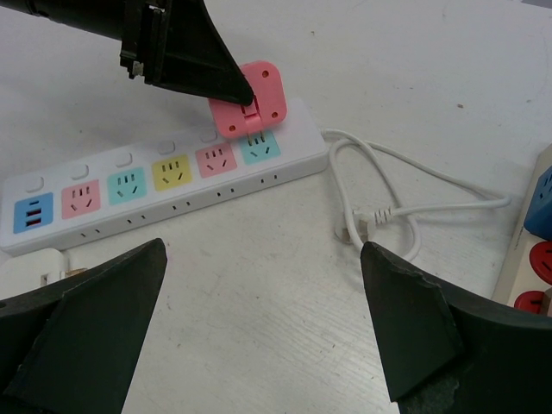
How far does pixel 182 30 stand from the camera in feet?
0.782

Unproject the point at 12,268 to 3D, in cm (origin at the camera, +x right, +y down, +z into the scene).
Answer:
(-23.0, 4.9, 29.1)

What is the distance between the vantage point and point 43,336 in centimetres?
7.3

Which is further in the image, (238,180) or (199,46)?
(238,180)

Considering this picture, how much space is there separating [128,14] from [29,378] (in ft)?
0.722

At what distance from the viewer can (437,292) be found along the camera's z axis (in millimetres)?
88

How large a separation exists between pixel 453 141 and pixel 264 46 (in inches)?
10.21

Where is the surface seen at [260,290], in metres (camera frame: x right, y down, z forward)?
(-0.014, 0.066, 0.284)

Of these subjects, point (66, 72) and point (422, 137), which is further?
point (66, 72)

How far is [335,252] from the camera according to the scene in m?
0.296

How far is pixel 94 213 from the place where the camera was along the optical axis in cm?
29.6

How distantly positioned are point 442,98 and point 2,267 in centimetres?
46.6

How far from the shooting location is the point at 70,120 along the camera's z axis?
1.292 feet

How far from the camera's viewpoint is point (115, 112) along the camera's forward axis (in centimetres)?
39.5

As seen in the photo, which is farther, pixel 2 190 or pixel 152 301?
pixel 2 190

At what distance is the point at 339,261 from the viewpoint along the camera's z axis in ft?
0.956

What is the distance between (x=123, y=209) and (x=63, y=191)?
0.212 ft
